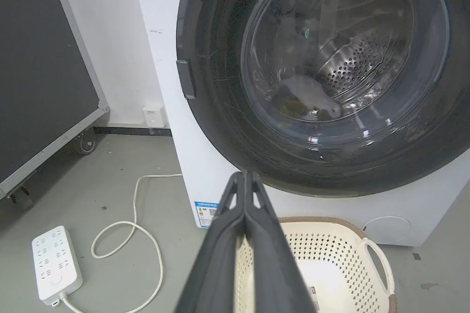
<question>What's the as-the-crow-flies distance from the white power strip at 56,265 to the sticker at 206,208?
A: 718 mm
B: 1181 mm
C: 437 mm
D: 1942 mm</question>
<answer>C</answer>
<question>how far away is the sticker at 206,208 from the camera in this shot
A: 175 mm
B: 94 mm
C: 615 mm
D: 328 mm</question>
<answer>C</answer>
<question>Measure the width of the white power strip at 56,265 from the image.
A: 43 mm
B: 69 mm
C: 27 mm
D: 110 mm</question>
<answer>D</answer>
